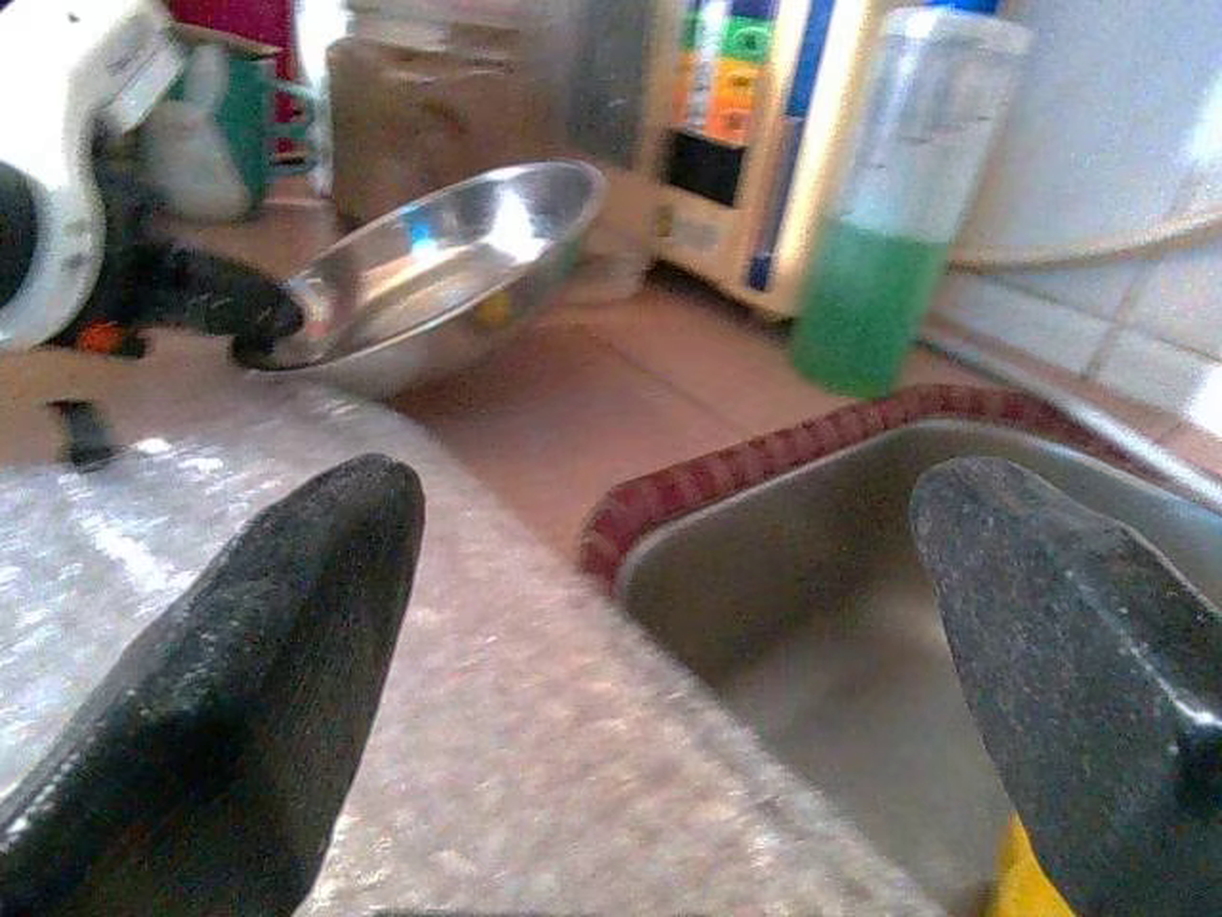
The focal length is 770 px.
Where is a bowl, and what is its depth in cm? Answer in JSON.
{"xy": [430, 268], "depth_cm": 35.7}
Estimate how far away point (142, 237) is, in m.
0.253
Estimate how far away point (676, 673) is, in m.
0.181
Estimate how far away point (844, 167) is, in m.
0.354
